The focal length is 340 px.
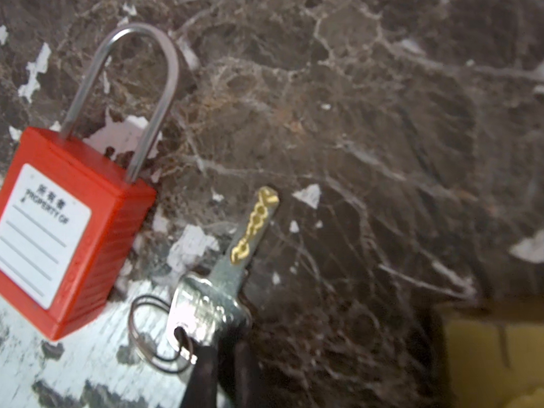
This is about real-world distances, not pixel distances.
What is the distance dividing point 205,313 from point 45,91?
92mm

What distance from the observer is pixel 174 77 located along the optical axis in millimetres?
90

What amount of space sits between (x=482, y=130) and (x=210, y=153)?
71 millimetres

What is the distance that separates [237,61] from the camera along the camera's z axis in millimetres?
99

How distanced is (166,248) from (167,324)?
0.071ft

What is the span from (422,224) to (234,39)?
7.1cm

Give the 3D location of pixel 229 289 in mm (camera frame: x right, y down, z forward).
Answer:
(-13, 23, 100)

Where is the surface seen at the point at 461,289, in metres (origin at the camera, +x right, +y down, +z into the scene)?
(0.046, 0.019, 0.093)

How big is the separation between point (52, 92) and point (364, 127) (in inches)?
4.13

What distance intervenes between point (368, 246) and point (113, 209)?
6.8 centimetres

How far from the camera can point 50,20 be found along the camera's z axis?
0.354 feet

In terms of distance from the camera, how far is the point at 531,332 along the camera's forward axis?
76 mm

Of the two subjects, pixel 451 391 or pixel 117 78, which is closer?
pixel 451 391

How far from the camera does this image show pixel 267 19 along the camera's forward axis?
0.318 ft

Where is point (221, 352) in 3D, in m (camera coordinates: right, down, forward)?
(-0.015, 0.040, 0.101)

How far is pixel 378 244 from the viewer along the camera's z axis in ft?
0.312

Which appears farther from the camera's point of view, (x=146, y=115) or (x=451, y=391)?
(x=146, y=115)

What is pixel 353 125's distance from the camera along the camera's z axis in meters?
0.095

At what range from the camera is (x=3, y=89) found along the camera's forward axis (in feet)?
0.368

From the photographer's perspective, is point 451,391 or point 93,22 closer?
point 451,391

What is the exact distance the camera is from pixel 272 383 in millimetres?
101
